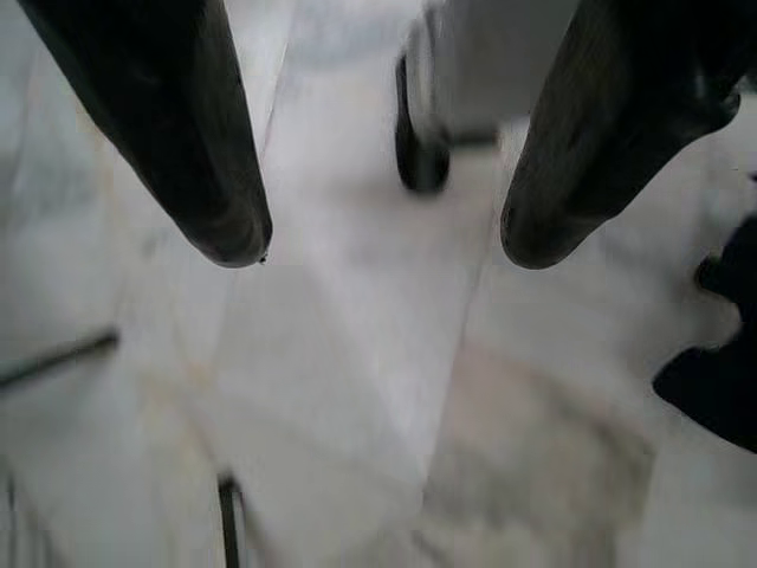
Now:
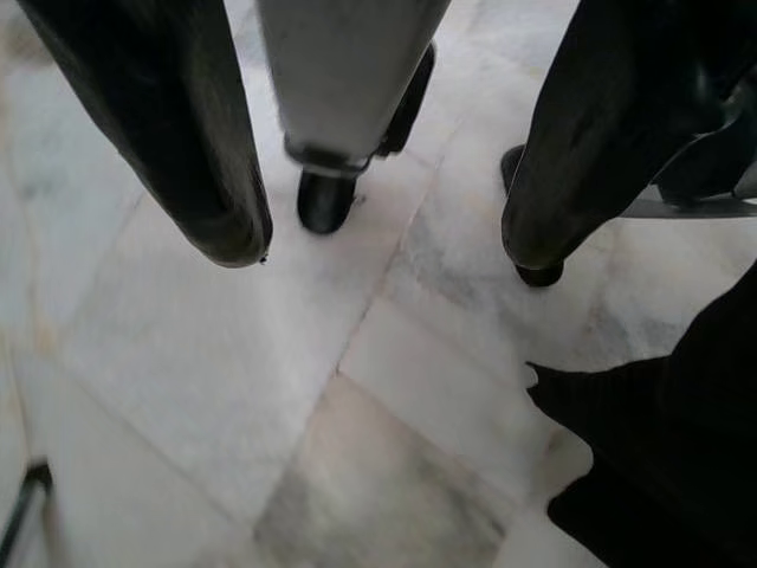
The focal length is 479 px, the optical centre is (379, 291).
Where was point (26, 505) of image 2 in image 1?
[233, 516]
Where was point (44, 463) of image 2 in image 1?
[229, 475]
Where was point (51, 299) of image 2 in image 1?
[194, 335]
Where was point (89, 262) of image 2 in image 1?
[216, 294]
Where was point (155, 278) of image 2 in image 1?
[278, 294]
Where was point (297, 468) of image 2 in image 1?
[448, 434]
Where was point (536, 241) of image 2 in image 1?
on the gripper
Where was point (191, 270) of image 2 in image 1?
[307, 279]
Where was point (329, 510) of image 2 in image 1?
[486, 465]
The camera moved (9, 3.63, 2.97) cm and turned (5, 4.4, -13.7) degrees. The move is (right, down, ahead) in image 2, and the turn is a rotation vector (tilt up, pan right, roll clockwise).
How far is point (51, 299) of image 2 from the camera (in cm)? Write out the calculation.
In image 1: (194, 335)
Lens distortion: small
Without the rotation = (194, 335) rotated by (-5, -4.4, 13.7) degrees = (138, 328)
Shift in x = 138 - 51 = 87 px
Pixels from centre = 138 - 379 = -241 px
Depth = (focal length · move right - pixels from centre · move ahead) / shift = (479 · 9 - (-241) · 2.97) / 87 = (4311 - (-715.77)) / 87 = 5026.77 / 87 = 57.8 cm
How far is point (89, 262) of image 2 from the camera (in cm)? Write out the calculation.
In image 1: (216, 294)
Lens distortion: small
Without the rotation = (216, 294) rotated by (-5, -4.4, 13.7) degrees = (173, 292)
Shift in x = 173 - 89 = 84 px
Pixels from centre = 173 - 379 = -206 px
Depth = (focal length · move right - pixels from centre · move ahead) / shift = (479 · 9 - (-206) · 2.97) / 84 = (4311 - (-611.82)) / 84 = 4922.82 / 84 = 58.6 cm
